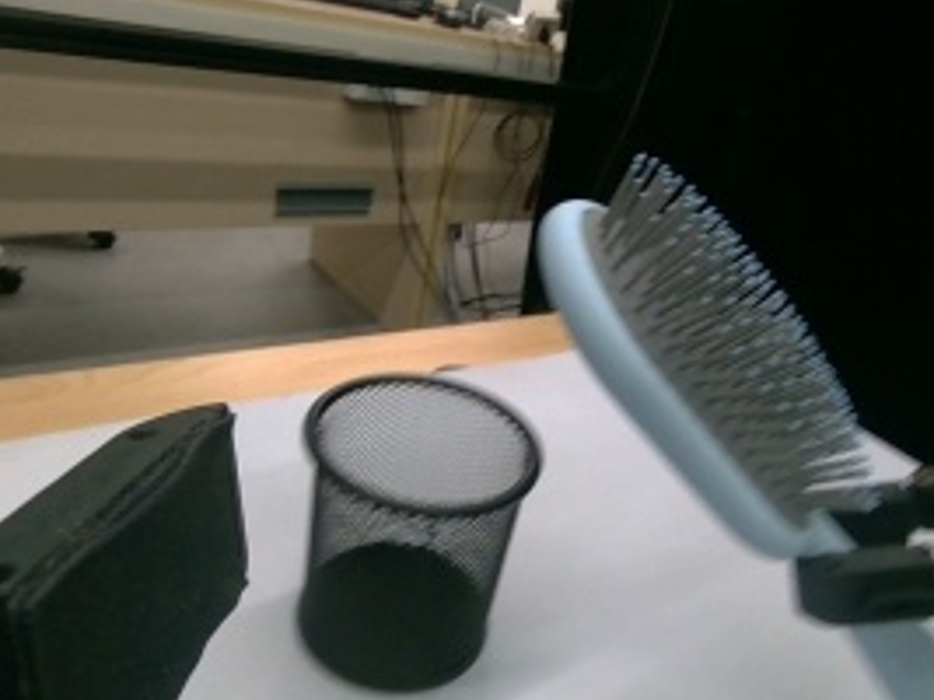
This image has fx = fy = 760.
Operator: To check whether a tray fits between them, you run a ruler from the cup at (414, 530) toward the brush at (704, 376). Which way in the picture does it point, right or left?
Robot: Right
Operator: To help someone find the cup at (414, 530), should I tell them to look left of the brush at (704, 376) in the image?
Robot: Yes
